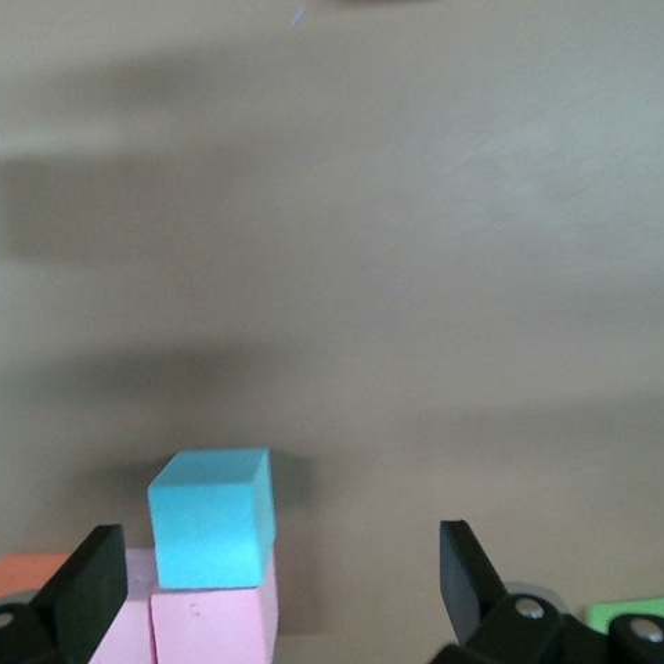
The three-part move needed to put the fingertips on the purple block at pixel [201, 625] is 56 mm left, 123 mm down and 127 mm forward.
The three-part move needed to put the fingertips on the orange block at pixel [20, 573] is 184 mm left, 117 mm down and 173 mm forward.
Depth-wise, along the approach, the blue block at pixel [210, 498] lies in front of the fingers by 125 mm.
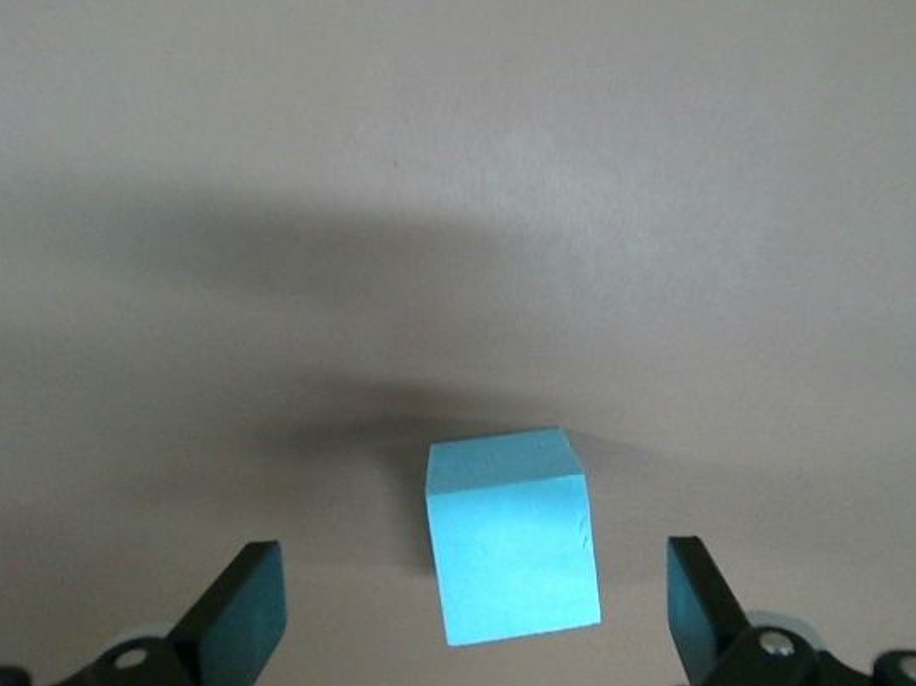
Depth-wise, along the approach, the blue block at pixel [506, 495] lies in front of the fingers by 71 mm.
